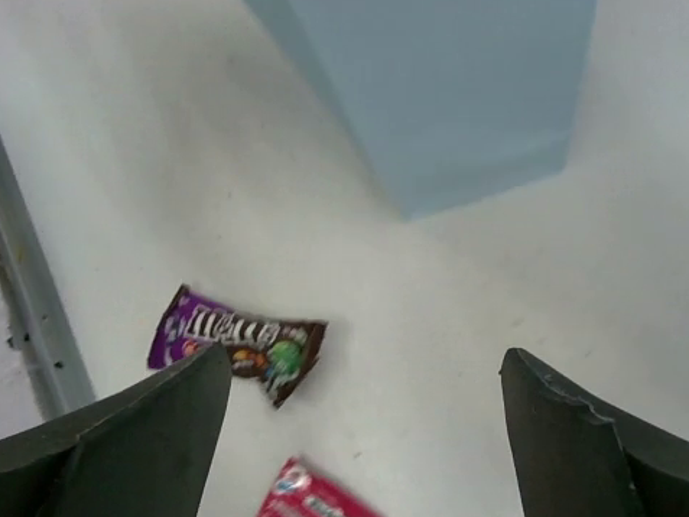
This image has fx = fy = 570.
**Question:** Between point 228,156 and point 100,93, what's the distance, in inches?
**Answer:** It's about 5.4 in.

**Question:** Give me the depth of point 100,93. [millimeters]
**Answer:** Point 100,93 sits about 491 mm away.

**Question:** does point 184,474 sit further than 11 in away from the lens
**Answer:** Nope.

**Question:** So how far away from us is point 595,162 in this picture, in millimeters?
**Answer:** 364 mm, roughly.

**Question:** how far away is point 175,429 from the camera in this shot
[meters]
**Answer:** That's 0.114 m.

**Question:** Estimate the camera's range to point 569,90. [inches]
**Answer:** 11.2 in, roughly.

